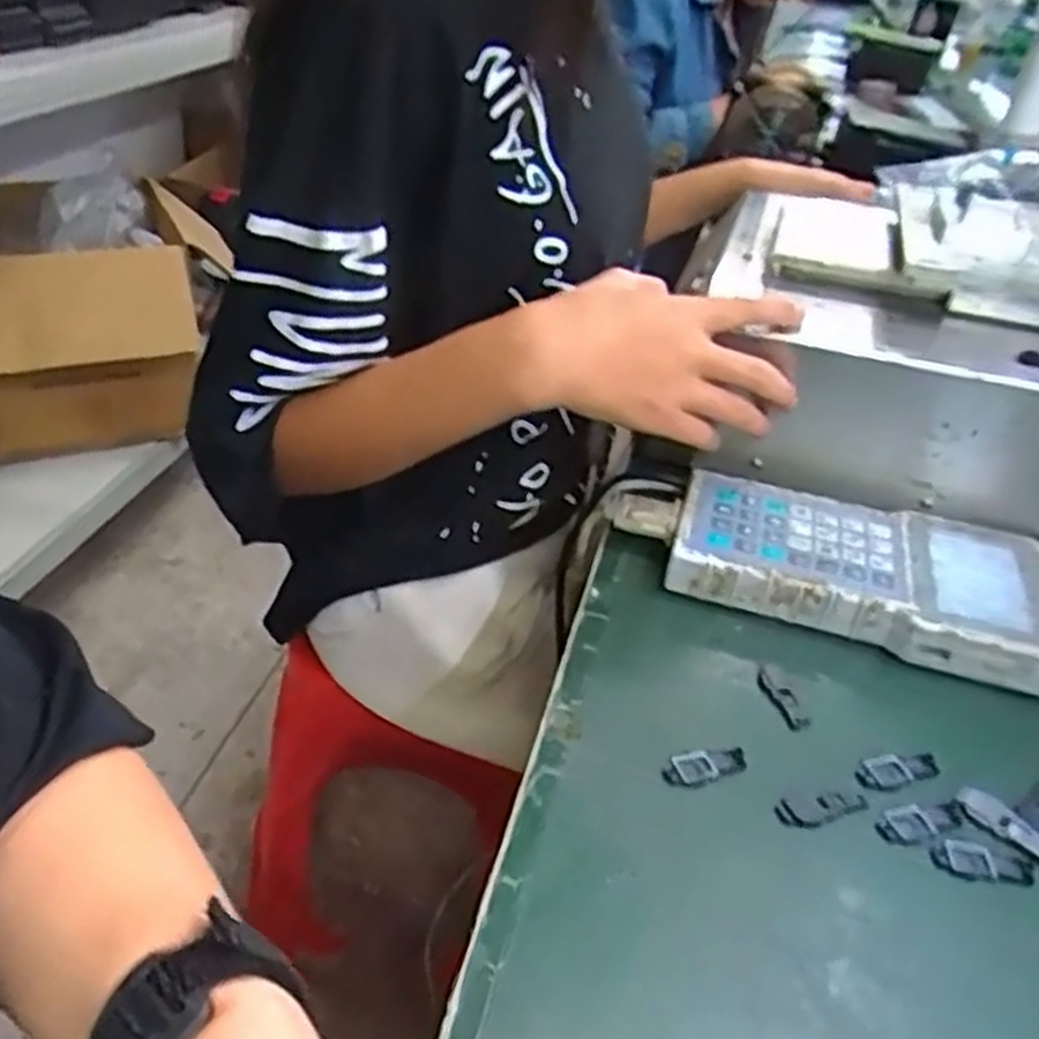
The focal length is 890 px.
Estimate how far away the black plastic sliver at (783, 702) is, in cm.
44.9
